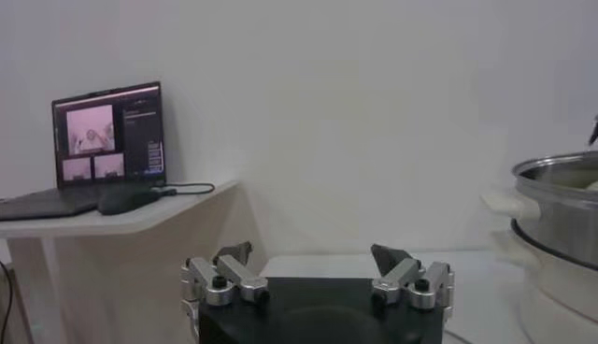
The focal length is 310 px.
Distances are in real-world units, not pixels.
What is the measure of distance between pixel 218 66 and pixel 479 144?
0.612 m

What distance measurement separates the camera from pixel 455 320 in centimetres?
44.6

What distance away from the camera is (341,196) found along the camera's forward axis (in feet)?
2.337

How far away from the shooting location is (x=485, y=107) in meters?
0.612

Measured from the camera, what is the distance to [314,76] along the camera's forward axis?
2.261 ft

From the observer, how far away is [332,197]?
718mm

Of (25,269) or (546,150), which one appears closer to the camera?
(546,150)

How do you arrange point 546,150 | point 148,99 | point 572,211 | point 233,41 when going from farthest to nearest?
point 148,99 > point 233,41 > point 546,150 > point 572,211

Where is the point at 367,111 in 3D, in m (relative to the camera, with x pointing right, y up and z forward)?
(0.147, 0.134, 0.671)

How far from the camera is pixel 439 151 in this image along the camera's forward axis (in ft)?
2.118

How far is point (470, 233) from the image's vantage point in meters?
0.653

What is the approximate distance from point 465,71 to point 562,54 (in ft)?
0.534

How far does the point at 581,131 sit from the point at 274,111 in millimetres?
615

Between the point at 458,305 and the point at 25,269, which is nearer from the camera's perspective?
the point at 458,305

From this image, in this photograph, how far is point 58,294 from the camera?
0.965m

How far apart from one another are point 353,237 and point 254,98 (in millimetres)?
403

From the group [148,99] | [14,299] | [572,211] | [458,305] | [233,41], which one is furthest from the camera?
[14,299]

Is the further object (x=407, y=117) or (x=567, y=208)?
(x=407, y=117)

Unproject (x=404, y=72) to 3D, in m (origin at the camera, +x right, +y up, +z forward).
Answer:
(0.217, 0.211, 0.641)

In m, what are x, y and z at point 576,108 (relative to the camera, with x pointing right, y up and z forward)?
(0.519, 0.121, 0.573)

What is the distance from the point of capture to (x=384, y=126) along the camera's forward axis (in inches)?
26.24

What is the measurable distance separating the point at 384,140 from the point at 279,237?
34.3 centimetres

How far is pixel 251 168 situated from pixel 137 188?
0.867 feet
